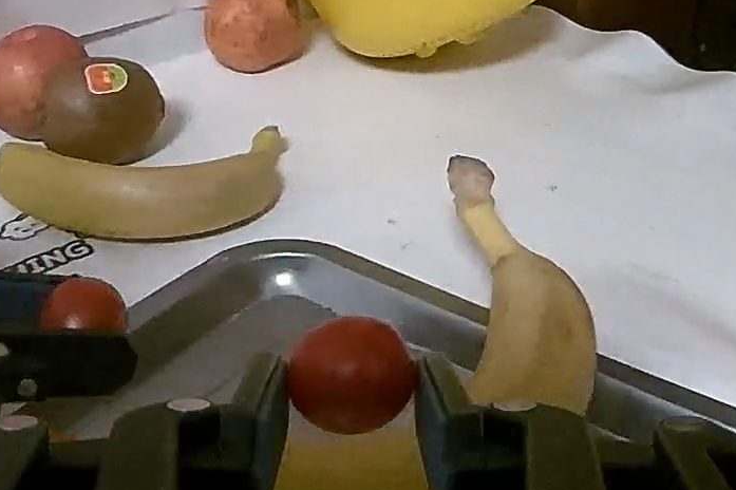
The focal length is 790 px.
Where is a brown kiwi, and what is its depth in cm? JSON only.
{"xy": [105, 107], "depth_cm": 37.8}
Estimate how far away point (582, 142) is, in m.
0.427
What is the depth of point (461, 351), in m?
0.277
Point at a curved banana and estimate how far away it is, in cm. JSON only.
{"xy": [80, 196], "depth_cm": 33.6}
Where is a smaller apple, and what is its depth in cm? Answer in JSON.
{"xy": [250, 25], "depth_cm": 47.9}
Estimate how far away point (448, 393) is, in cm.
11.9
